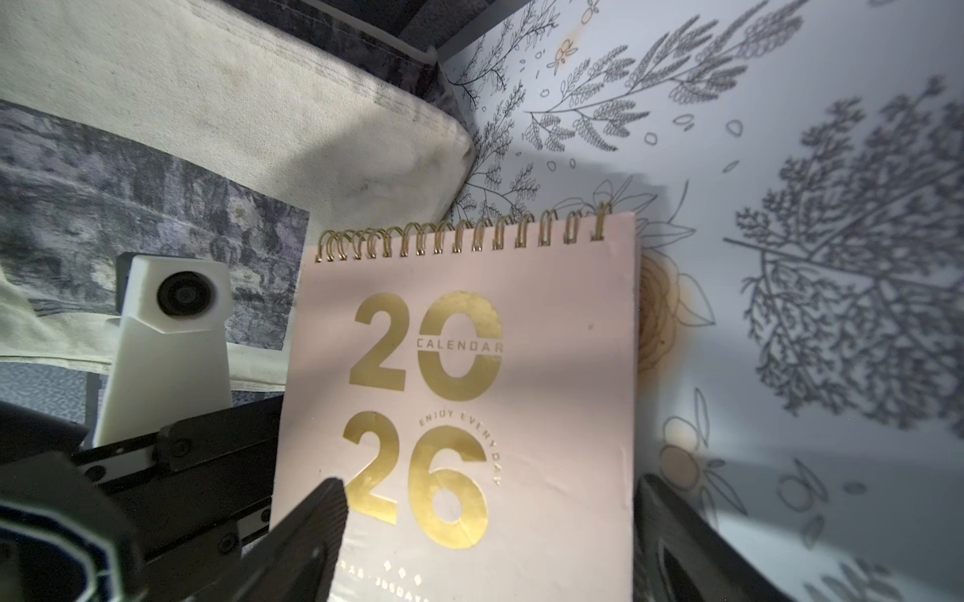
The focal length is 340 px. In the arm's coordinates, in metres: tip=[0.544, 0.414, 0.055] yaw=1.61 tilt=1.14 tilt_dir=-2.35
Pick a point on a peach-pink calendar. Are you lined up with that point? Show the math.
Peach-pink calendar: at (470, 391)
Where the gripper would land if lowered vertically: (502, 493)
Gap right in the image ≈ -0.008 m
Gap up in the image ≈ 0.027 m
Image right, in the arm's axes = (cos(yaw), sin(yaw)) = (cos(1.61), sin(1.61)) = (-0.039, 0.999)
Image up, in the arm's axes = (-sin(yaw), cos(yaw)) = (-0.999, -0.039)
Move = gap right × image right + gap up × image up = -0.008 × (-0.039, 0.999) + 0.027 × (-0.999, -0.039) = (-0.027, -0.009) m
Target = tip + move = (0.544, 0.414) + (-0.027, -0.009) = (0.517, 0.405) m
Distance to move = √((-0.027)² + (-0.009)²) = 0.028 m
Lined up (within 0.02 m)? 0.028 ≥ 0.02, so no
